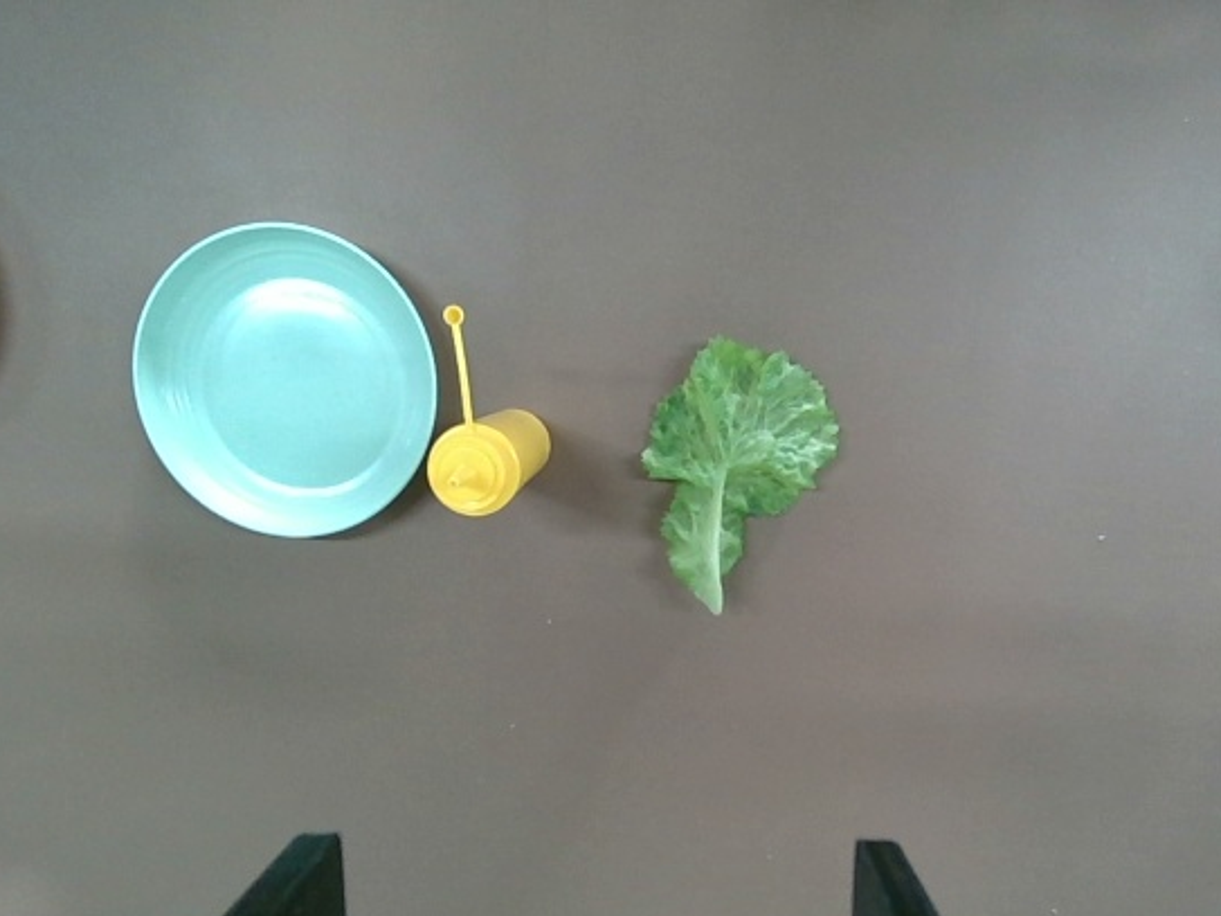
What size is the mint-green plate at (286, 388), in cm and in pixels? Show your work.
True size ≈ 19.8 cm
Edge pixels: (284, 223), (284, 534)
Size in pixels = 534 - 223 = 311 px
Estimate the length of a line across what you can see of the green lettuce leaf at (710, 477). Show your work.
True size ≈ 14.1 cm
Edge pixels: (665, 539), (796, 365)
Size in pixels = √((796 - 665)² + (539 - 365)²) = 218 px
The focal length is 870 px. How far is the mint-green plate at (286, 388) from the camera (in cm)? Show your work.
Depth = focal length · true size / size in pixels = 870 · 19.8 / 311 = 55.4 cm
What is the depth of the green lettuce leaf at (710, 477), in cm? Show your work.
Depth = focal length · true size / size in pixels = 870 · 14.1 / 218 = 56.3 cm
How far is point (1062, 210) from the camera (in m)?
0.545
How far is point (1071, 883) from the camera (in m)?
0.635
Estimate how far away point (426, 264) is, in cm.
56.3
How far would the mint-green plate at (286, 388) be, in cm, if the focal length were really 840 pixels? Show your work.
Depth = focal length · true size / size in pixels = 840 · 19.8 / 311 = 53.5 cm
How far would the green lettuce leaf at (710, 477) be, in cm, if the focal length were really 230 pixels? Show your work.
Depth = focal length · true size / size in pixels = 230 · 14.1 / 218 = 14.9 cm
